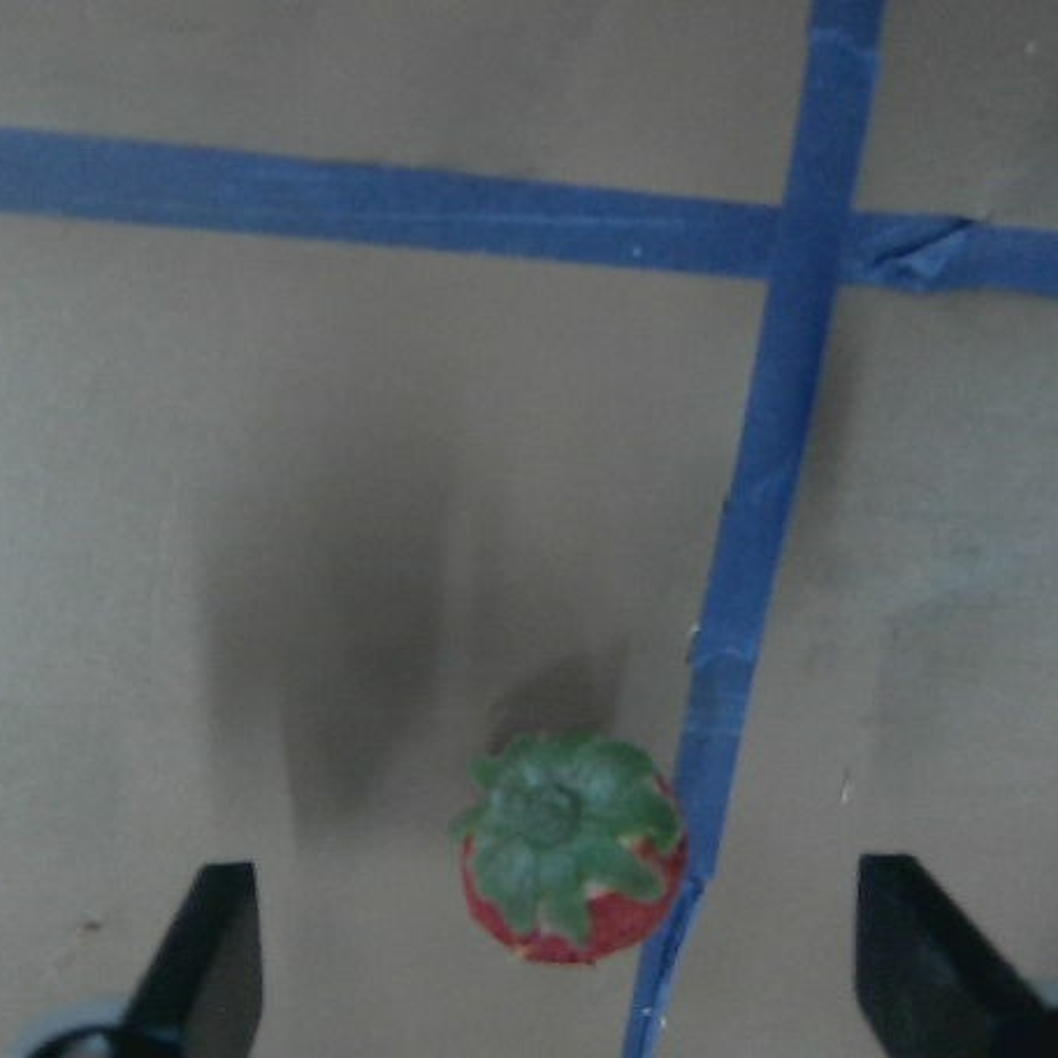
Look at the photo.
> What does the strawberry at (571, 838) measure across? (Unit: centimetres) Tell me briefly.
The strawberry at (571, 838) measures 3.1 centimetres across.
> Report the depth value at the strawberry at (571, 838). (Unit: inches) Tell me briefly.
Looking through the camera, the strawberry at (571, 838) is about 5.6 inches away.
